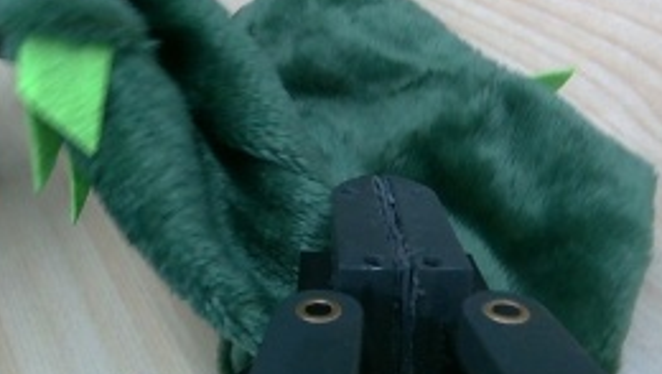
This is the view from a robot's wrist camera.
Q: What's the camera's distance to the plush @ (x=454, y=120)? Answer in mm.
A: 110
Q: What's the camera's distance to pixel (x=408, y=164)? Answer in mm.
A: 112
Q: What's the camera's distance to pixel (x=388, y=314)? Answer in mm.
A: 77
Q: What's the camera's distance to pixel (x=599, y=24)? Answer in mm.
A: 211
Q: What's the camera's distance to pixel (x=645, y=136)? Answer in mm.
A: 179
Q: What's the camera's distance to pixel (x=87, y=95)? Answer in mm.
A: 120
